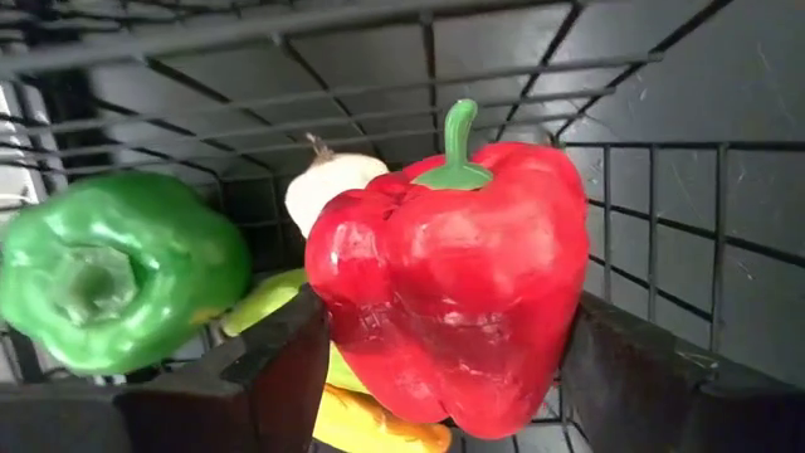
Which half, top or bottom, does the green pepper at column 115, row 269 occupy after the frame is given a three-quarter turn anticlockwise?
top

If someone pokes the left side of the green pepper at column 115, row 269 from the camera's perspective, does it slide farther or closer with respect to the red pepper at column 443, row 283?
closer

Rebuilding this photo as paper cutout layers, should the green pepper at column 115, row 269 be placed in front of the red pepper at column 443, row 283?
no

